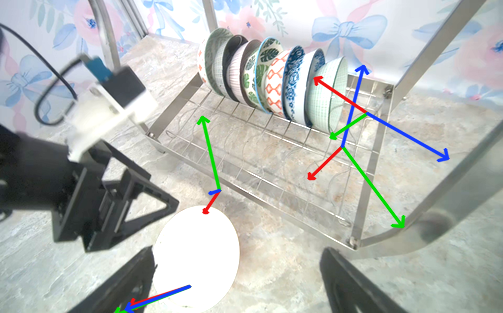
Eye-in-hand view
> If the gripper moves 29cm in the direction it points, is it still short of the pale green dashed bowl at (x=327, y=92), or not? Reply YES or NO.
NO
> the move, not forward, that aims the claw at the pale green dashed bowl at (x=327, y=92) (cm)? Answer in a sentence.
I'd say 13.2cm to the right and 5.2cm up.
